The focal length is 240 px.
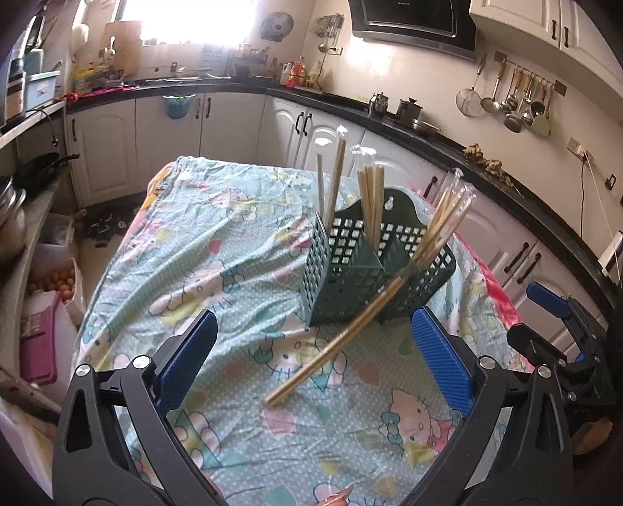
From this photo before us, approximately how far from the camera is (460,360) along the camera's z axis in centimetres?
7.0

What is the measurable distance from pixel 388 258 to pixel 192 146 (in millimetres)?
1382

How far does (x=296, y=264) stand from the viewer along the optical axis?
13.94 inches

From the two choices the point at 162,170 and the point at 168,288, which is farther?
the point at 162,170

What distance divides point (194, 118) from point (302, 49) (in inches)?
49.90

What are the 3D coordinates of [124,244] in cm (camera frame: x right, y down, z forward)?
(-29.7, -0.6, 29.7)

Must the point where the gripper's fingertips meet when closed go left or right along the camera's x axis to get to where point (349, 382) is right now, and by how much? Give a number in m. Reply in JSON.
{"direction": "right", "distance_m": 0.043}

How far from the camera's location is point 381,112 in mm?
1136

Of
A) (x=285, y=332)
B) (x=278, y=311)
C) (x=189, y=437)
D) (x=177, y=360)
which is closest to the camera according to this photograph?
(x=177, y=360)

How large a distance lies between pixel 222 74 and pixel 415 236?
1.909 m

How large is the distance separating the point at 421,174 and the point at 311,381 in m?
0.779

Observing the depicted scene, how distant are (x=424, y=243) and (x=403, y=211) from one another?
5.9 cm

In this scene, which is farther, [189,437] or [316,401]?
[316,401]

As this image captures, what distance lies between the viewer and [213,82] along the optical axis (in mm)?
1137

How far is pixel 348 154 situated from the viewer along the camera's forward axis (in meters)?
0.997

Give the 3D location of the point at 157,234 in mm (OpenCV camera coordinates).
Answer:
(-251, -22, 335)

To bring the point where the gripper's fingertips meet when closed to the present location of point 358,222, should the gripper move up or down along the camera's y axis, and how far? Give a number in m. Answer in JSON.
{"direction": "up", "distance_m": 0.066}

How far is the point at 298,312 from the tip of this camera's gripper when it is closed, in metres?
0.172

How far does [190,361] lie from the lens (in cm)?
7.9

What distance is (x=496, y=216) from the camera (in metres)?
0.590

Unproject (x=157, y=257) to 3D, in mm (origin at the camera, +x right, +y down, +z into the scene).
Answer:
(-223, 14, 299)

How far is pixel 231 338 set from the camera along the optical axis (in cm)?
24.8

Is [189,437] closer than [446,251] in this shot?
Yes

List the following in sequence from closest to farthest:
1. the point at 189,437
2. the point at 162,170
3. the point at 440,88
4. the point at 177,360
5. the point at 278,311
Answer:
the point at 177,360 < the point at 189,437 < the point at 278,311 < the point at 162,170 < the point at 440,88

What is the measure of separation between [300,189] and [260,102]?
1134mm

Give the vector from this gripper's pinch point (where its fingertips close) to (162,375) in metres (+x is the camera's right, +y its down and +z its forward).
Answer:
(-0.050, 0.008, -0.070)

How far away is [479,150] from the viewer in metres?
0.844
